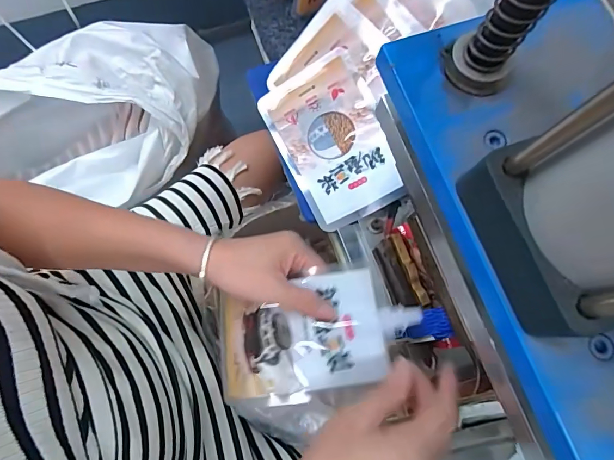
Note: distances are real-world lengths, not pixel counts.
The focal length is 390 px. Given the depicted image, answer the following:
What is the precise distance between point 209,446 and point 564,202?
0.443 meters

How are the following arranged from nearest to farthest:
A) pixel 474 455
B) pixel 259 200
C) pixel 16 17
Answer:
pixel 474 455
pixel 259 200
pixel 16 17

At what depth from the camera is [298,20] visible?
486 millimetres

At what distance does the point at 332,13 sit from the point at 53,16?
0.975m

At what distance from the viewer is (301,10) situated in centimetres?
47.5

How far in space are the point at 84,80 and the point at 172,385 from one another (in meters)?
0.480

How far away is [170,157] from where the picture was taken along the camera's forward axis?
685 mm

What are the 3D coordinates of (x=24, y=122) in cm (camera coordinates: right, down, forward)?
(-56.8, -21.6, 73.4)

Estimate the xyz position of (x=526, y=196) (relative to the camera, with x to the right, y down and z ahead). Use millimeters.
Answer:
(84, -13, 159)

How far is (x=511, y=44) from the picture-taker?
0.599ft

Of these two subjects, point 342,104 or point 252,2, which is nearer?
point 342,104

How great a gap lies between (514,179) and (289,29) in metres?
0.410

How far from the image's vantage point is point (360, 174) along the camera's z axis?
1.340ft

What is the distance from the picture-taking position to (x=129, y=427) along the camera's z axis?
1.092ft

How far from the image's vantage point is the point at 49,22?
3.276ft

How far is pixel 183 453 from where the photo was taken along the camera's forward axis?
0.401 metres

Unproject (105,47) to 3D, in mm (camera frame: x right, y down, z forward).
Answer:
(-327, -296, 605)

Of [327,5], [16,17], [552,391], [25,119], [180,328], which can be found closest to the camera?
[552,391]

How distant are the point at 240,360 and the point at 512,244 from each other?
10.15 inches

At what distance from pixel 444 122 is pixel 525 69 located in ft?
0.158

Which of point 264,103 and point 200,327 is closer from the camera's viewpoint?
point 264,103

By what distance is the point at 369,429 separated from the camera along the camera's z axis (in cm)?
26.5

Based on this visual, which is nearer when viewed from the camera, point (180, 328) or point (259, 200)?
point (180, 328)
